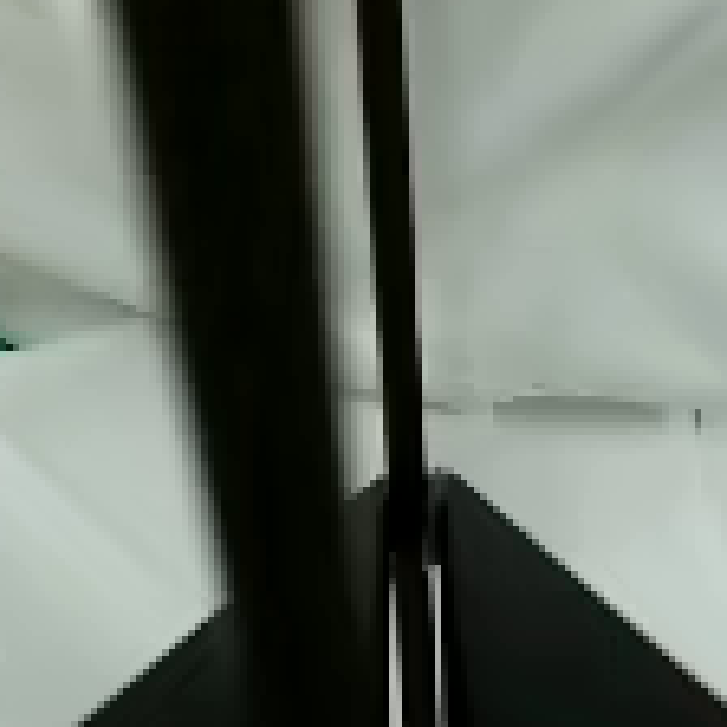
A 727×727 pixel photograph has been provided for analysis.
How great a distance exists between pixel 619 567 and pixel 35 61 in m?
0.14

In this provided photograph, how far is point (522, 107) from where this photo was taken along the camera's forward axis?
25.4cm

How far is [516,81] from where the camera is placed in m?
0.25

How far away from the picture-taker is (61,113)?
0.25 meters

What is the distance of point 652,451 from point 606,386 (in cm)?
2.4

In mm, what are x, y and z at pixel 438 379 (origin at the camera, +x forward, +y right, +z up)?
(276, 13, -3)

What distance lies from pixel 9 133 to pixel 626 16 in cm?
10.2

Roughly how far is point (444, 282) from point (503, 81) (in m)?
0.04

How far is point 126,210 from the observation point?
25.3 cm

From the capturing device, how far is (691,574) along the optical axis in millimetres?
308

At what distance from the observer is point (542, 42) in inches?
9.88

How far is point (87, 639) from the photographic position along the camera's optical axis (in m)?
0.26

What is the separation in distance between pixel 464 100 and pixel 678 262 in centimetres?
5.7

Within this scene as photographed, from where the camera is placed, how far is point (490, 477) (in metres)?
0.29

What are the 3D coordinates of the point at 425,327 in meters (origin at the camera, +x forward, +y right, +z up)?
(0.269, 0.011, 0.006)

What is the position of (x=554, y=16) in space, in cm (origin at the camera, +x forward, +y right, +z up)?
(25.0, 3.1, 5.6)

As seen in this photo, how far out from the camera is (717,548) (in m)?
0.31

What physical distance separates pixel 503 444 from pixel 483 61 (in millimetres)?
78
